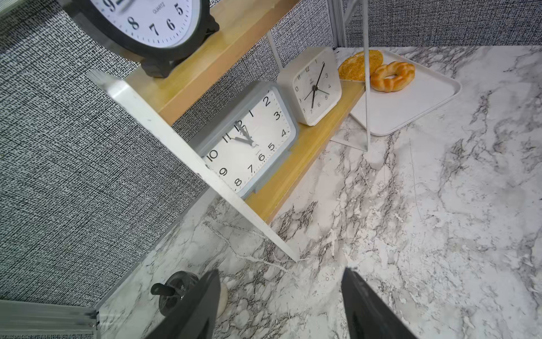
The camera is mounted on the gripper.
Q1. The black clock at pixel 155,32: lateral and vertical shift needed to align the TCP? Round it.
A1. left: 11 centimetres / up: 12 centimetres

Q2. how far is the small white square clock at pixel 309,81 away from the gripper tips
Round it.
A2. roughly 26 centimetres

Q3. In the approach direction, what's the distance between the fingertips and the black clock at pixel 155,32? Round it.
A3. roughly 13 centimetres

